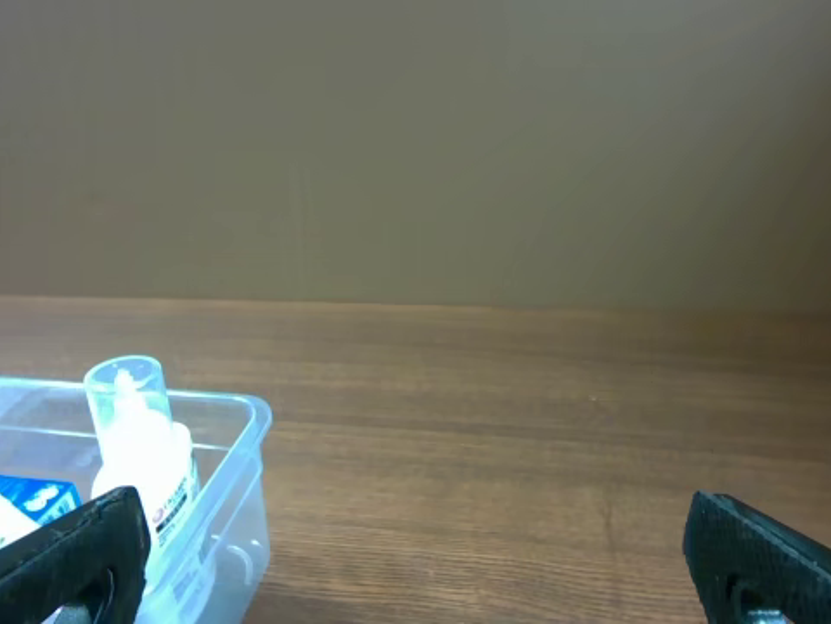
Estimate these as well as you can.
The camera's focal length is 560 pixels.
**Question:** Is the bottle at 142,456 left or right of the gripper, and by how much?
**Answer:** Left by 4.8 inches.

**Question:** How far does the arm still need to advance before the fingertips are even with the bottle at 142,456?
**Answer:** 4.6 inches.

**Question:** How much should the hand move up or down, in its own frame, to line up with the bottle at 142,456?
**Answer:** Down by 3.3 inches.

